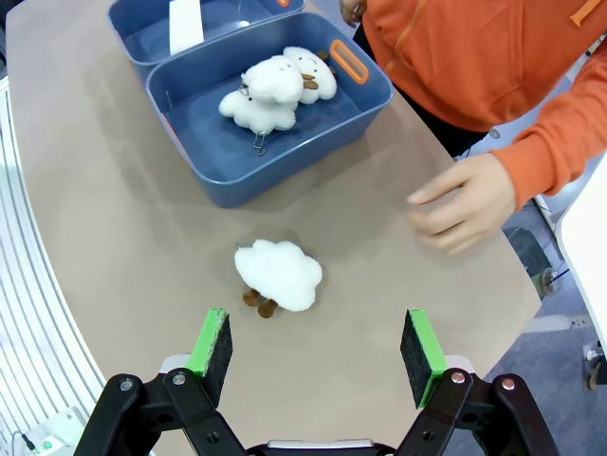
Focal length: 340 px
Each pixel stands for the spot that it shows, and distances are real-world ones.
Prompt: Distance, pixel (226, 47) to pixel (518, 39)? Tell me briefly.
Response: Approximately 41.5 centimetres.

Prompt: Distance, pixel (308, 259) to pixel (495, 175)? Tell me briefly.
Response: Approximately 23.2 centimetres.

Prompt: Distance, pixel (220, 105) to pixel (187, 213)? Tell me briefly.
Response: Approximately 14.9 centimetres.

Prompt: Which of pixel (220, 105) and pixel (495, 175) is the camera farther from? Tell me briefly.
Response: Pixel (220, 105) is deeper.

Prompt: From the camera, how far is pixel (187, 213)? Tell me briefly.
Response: Somewhere near 42.5 centimetres.

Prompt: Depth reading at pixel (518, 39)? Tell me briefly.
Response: Its depth is about 36.3 centimetres.

